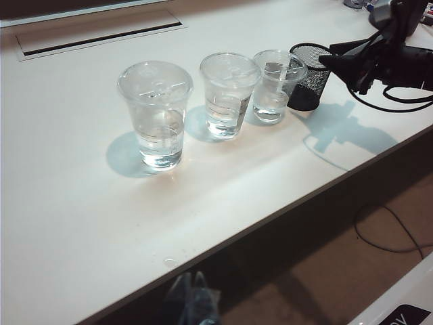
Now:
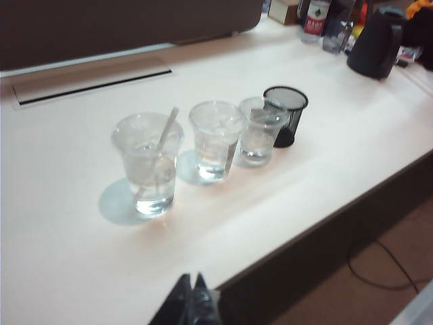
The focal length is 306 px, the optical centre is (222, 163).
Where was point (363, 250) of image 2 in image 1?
[371, 216]
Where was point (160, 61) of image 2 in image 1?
[169, 12]
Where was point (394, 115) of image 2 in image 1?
hidden
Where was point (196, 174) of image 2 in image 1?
[206, 131]
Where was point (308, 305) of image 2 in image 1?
[312, 267]
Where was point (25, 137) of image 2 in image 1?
[31, 88]
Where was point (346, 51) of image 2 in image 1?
[368, 6]
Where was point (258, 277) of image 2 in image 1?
[264, 238]
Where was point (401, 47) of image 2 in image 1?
[429, 4]
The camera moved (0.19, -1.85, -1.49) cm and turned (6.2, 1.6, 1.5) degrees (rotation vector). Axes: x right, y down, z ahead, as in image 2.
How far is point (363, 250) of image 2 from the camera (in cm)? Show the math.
Same point in image 1: (371, 216)
Lens distortion: small
With the camera's turn undone = (371, 216) rotated by (-6.2, -1.6, -1.5) degrees = (366, 246)
Parallax in y = 246 - 250 = -4 px, too small to triangulate
Depth: about 134.7 cm
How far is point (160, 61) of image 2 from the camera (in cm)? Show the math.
Same point in image 1: (169, 12)
Lens distortion: small
With the camera's turn undone = (169, 12) rotated by (-6.2, -1.6, -1.5) degrees = (159, 52)
Parallax in y = 52 - 61 = -9 px, too small to triangulate
Depth: about 89.5 cm
